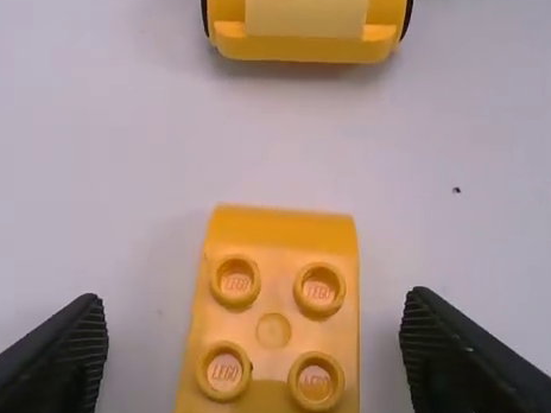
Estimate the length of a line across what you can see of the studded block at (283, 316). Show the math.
Physical span ≈ 3.0 cm
Endpoints: (192, 316), (359, 316)
Span in pixels = 359 - 192 = 167 px
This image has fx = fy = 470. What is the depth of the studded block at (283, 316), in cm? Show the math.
Distance from the camera = focal length · physical span / span in pixels = 470 · 3.0 / 167 = 8.4 cm
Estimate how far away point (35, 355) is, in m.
0.066
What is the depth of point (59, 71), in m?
0.149
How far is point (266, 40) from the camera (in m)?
0.128
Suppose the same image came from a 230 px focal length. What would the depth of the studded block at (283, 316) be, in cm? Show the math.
Distance from the camera = focal length · physical span / span in pixels = 230 · 3.0 / 167 = 4.1 cm
